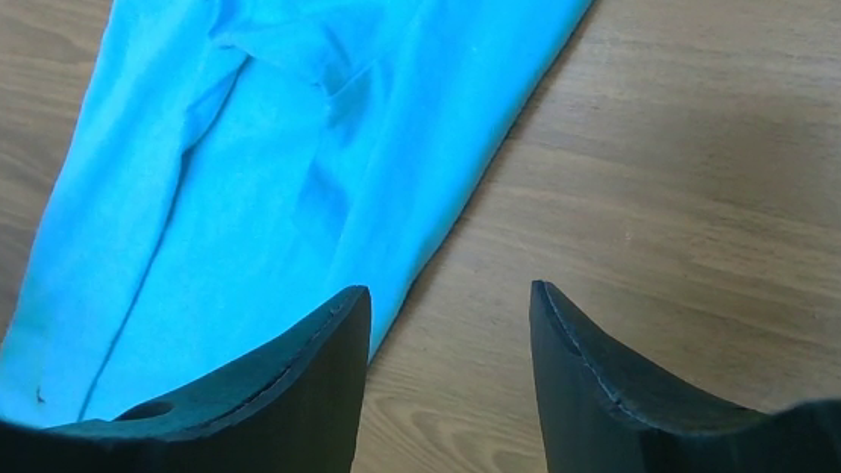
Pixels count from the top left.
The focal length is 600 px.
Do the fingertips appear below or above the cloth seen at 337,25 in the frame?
below

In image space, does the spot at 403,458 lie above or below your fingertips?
below

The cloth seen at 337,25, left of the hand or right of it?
left

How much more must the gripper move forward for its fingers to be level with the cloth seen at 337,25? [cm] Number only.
14.2

